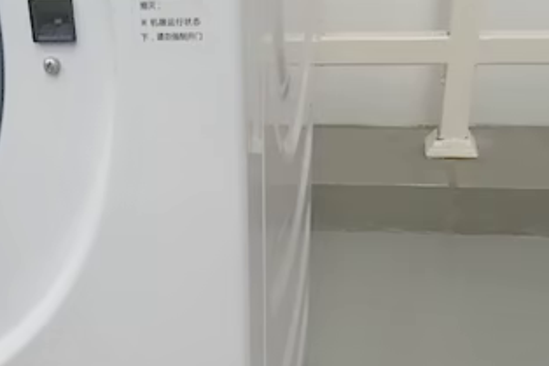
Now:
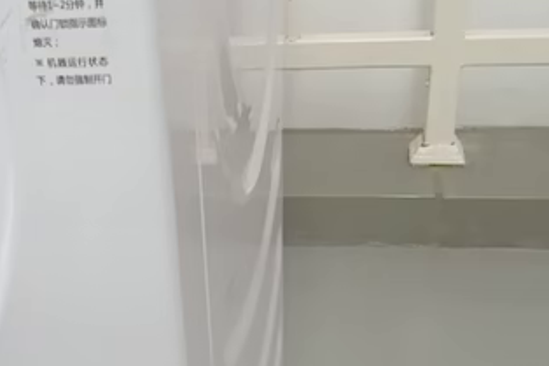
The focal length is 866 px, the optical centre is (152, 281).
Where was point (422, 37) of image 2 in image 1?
[439, 37]
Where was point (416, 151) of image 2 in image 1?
[432, 144]
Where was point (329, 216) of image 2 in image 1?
[350, 203]
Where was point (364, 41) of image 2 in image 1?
[386, 38]
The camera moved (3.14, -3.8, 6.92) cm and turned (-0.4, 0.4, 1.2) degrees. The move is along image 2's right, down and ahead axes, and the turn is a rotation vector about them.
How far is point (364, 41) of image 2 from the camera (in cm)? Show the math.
In image 1: (386, 38)
Lens distortion: small
With the camera's turn undone = (386, 38) rotated by (0.4, -0.4, -1.2) degrees = (375, 27)
Disparity in y = 27 - 41 = -14 px
Pixels from centre = 27 - 281 = -254 px
Depth = (focal length * move down - pixels from centre * move ahead) / disparity = (866 * (-3.8) - (-254) * 6.92) / (-14) = (-3290.8 - (-1757.68)) / (-14) = -1533.12 / (-14) = 109.5 cm
